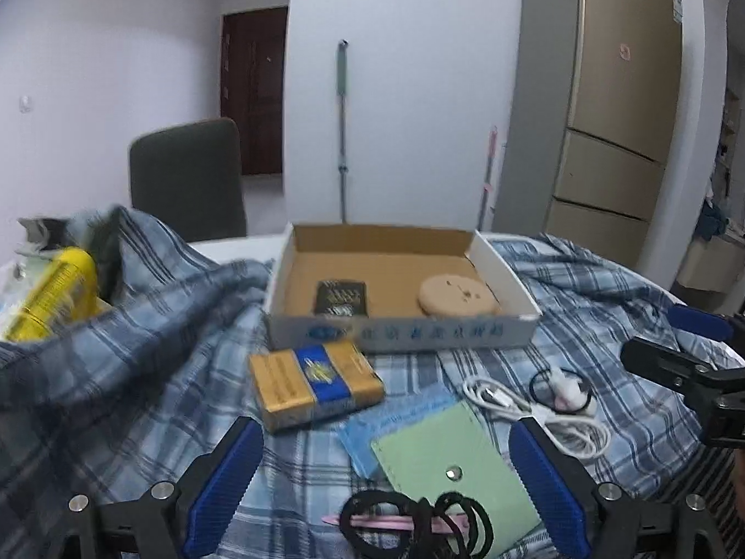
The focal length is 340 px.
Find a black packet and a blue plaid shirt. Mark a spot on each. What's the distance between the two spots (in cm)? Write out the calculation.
Black packet: at (340, 296), depth ≈ 30.9 cm
Blue plaid shirt: at (112, 351), depth ≈ 16.7 cm
Gap in the image plane ≈ 14.4 cm
Depth gap = 30.9 − 16.7 = 14.2 cm
Total distance = √(gap in the image plane² + depth gap²) = √(14.4² + 14.2²) = 20.2 cm
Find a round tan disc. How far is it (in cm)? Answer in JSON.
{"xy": [458, 296], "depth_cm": 34.2}
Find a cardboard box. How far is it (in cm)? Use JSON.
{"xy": [403, 296], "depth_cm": 35.8}
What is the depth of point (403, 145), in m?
1.276
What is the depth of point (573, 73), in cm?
71.6
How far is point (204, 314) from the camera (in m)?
0.257
